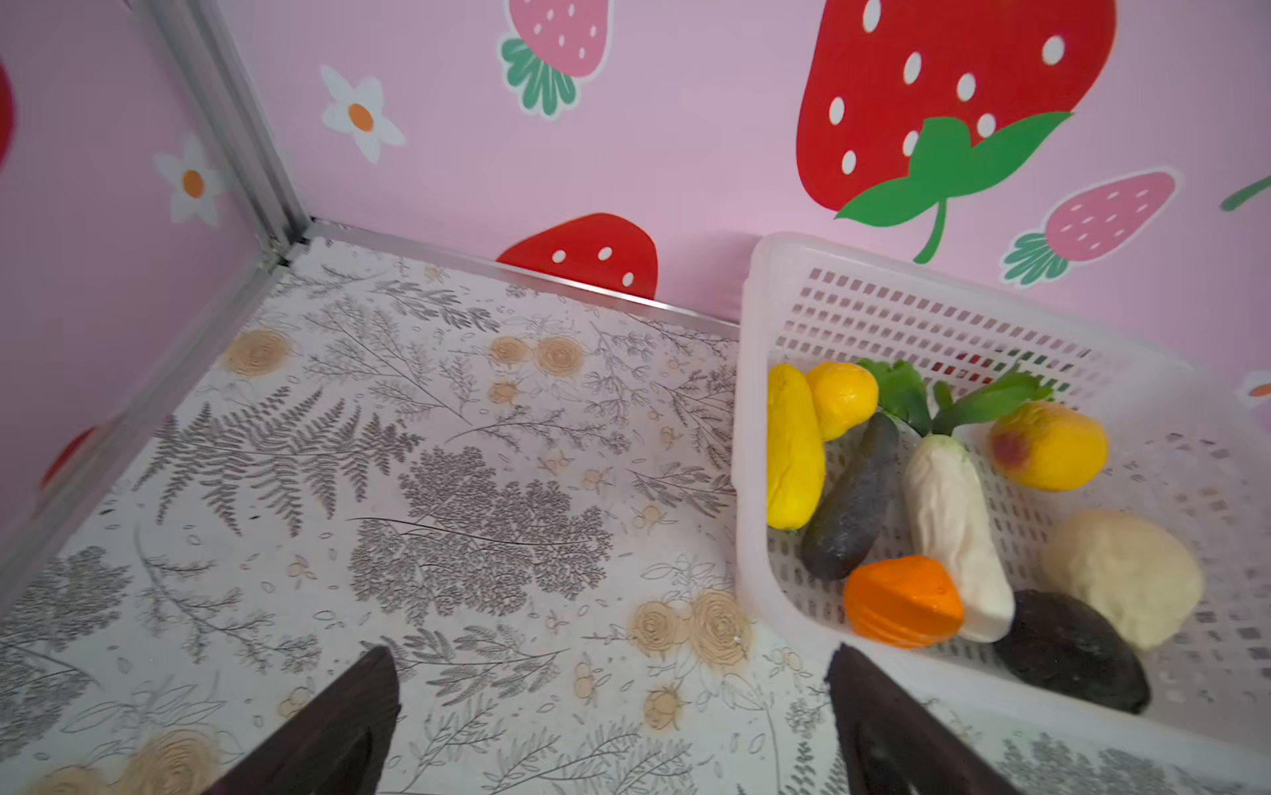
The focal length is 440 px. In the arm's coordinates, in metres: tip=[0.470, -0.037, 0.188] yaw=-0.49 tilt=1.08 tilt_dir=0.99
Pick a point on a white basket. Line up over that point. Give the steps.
White basket: pixel (831, 302)
Spot straight below the gripper: (557, 718)
Error right in the image ~ 0.188 m
Error up in the image ~ 0.251 m
Image right, in the arm's axes = (cos(yaw), sin(yaw)) = (cos(-0.49), sin(-0.49)) = (0.882, -0.471)
Image up, in the arm's axes = (-sin(yaw), cos(yaw)) = (0.471, 0.882)
Move = error right * image right + error up * image up = 0.188 * (0.882, -0.471) + 0.251 * (0.471, 0.882) = (0.284, 0.133) m
New position = tip + move = (0.470, -0.037) + (0.284, 0.133) = (0.754, 0.096) m
Length of the move = sqrt(0.284**2 + 0.133**2) = 0.314 m
Lined up already (within 0.02 m)? 0.314 >= 0.02, so no
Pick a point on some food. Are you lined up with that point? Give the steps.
Food: pixel (1114, 561)
Spot straight below the gripper: (557, 718)
Error right in the image ~ 0.341 m
Error up in the image ~ 0.077 m
Image right, in the arm's axes = (cos(yaw), sin(yaw)) = (cos(-0.49), sin(-0.49)) = (0.882, -0.471)
Image up, in the arm's axes = (-sin(yaw), cos(yaw)) = (0.471, 0.882)
Move = error right * image right + error up * image up = 0.341 * (0.882, -0.471) + 0.077 * (0.471, 0.882) = (0.337, -0.093) m
New position = tip + move = (0.470, -0.037) + (0.337, -0.093) = (0.807, -0.130) m
Length of the move = sqrt(0.337**2 + (-0.093)**2) = 0.350 m
Lined up (within 0.02 m)? 0.350 >= 0.02, so no
